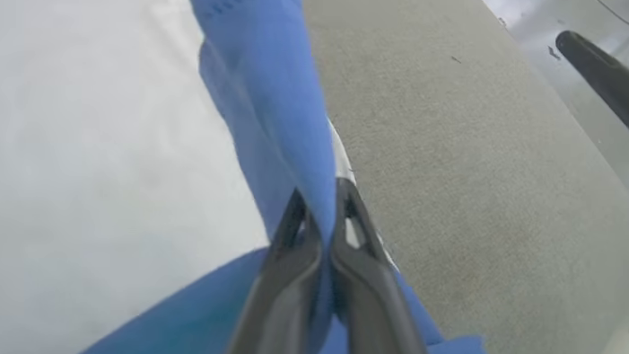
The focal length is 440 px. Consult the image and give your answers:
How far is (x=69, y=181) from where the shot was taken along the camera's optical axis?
216 mm

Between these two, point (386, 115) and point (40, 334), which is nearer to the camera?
point (40, 334)

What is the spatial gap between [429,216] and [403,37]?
0.635 feet

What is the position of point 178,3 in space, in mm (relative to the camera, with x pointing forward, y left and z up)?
(308, 98, 125)

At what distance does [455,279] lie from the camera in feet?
1.010

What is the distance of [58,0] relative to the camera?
266mm

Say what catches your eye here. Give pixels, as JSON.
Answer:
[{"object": "sleeve", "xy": [258, 36]}]

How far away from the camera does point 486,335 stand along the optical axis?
0.989ft

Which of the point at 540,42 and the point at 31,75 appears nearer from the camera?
the point at 31,75

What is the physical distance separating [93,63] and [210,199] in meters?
0.108

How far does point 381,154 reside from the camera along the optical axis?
12.84 inches

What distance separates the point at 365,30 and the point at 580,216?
0.907ft

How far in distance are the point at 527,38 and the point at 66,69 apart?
1598mm

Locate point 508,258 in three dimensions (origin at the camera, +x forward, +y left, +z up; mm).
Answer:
(346, -152, -63)

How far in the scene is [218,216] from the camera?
24.3 cm

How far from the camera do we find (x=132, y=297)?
8.08 inches

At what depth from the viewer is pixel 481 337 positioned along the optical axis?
11.38 inches

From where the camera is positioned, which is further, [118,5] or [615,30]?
[615,30]
